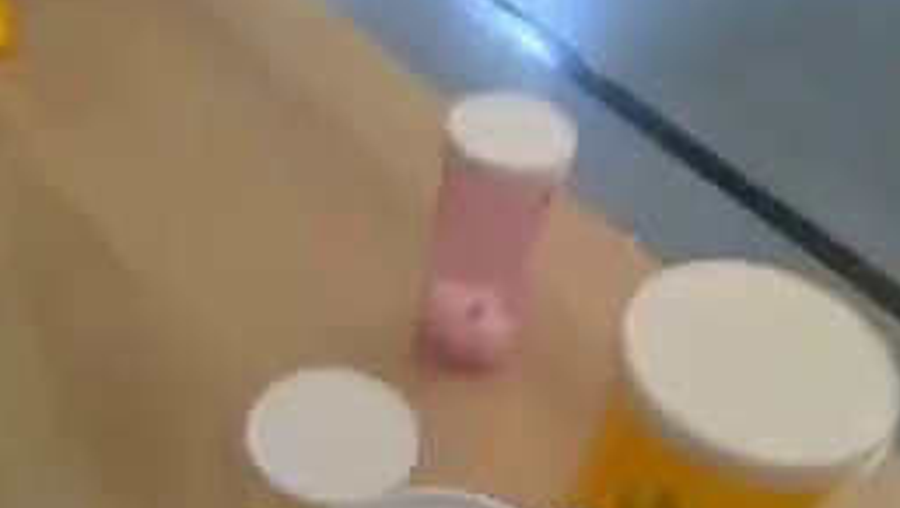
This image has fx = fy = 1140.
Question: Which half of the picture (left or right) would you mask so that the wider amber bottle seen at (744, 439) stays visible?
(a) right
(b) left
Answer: (b) left

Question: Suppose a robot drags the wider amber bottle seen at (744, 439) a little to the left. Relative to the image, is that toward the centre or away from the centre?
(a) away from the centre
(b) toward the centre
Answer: (b) toward the centre

